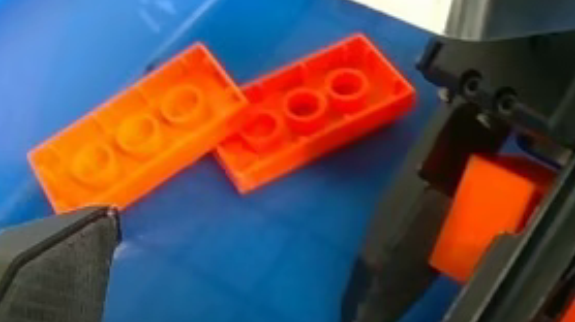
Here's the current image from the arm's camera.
What is the real-world size of the orange brick at (x=110, y=157) at its longest? No need to be exact.
=> about 6 cm
